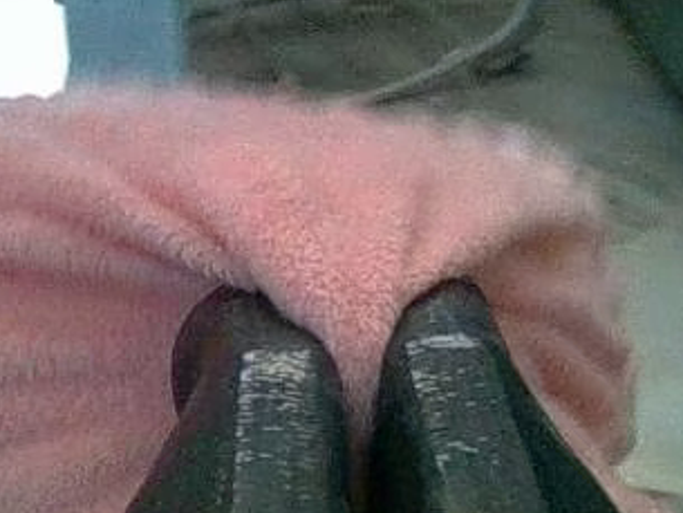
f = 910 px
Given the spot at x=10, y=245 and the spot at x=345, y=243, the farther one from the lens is the spot at x=10, y=245.
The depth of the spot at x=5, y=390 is 9.9 cm.
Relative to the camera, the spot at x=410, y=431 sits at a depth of 6.7 cm.
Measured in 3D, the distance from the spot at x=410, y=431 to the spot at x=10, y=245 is 5.7 cm.
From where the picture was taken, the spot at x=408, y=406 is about 6.9 cm away.
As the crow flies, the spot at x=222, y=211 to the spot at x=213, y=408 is 2.5 cm.
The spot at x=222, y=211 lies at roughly 8.7 cm from the camera.
